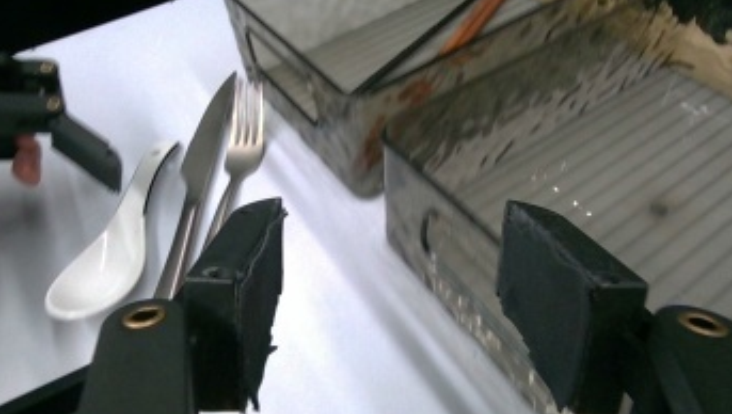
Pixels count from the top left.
Input: What's the camera depth reading for the steel fork seen at (242, 156)? Reply in plain English.
Output: From the viewpoint of this photo, the steel fork seen at (242, 156) is 29.1 cm away.
Input: Work out how far the steel fork seen at (242, 156) is from the point at (191, 195). Reply in plain English.
Output: Straight-line distance, the steel fork seen at (242, 156) to the point at (191, 195): 4.1 cm.
Input: I wonder if the point at (538, 124) is further away from the camera than the point at (50, 131). Answer yes or no.
Output: yes
Input: Estimate depth: the point at (225, 52). Reply in plain English.
Output: Measured from the camera, the point at (225, 52) is 36.8 cm away.
Input: Distance of the point at (634, 71) relative to the point at (50, 131)? Reply in plain English.
Output: The actual distance between the point at (50, 131) and the point at (634, 71) is close to 34.2 cm.
Input: What's the depth to the point at (472, 280)? Reply in plain English.
Output: The distance between the lens and the point at (472, 280) is 18.4 cm.
